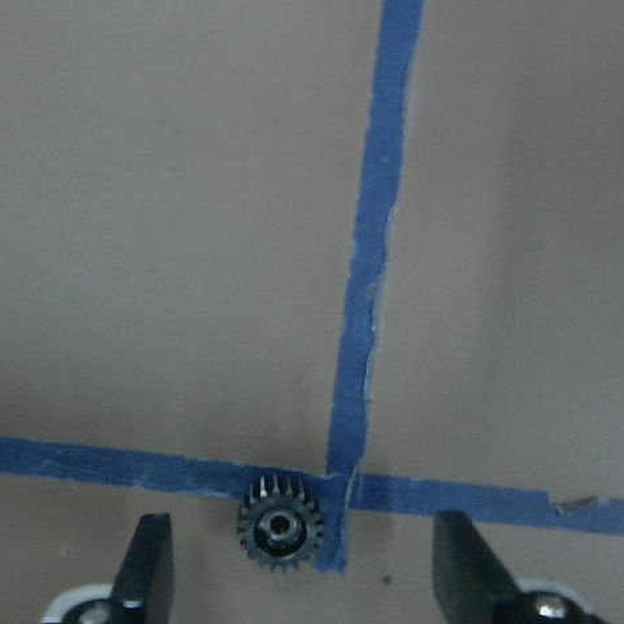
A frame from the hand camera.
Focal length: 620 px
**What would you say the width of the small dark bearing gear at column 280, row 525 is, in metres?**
0.021

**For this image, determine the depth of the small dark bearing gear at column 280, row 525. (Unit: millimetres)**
157

